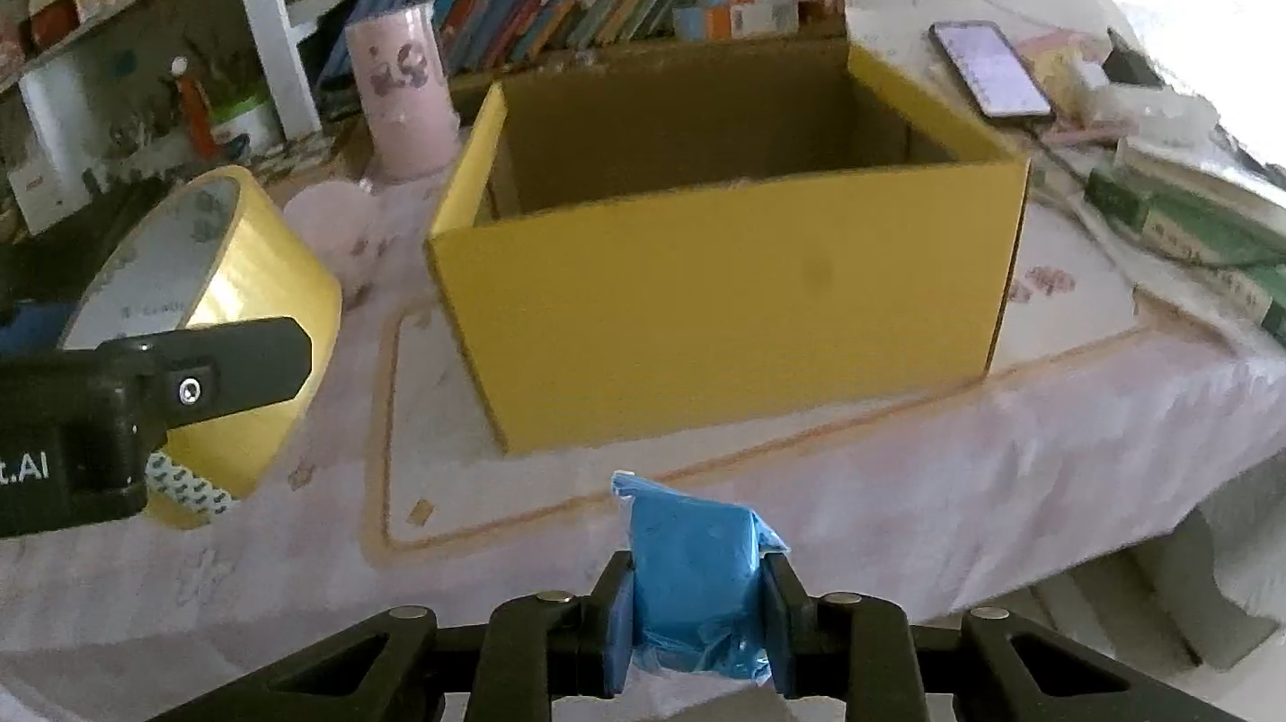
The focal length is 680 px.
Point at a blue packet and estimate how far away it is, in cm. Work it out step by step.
Position in the image: (696, 551)
Edges: (679, 671), (701, 498)
Size in pixels = √((701 − 679)² + (671 − 498)²) = 174 px
True size ≈ 3.6 cm
Distance = focal length × true size ÷ size in pixels = 680 × 3.6 ÷ 174 = 14.1 cm
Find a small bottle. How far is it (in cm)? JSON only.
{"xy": [191, 98], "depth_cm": 55.5}
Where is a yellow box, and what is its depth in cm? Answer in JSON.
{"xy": [686, 235], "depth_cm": 23.6}
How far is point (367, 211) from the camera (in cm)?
41.4
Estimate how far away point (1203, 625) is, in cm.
77.2
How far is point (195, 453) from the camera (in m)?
0.113
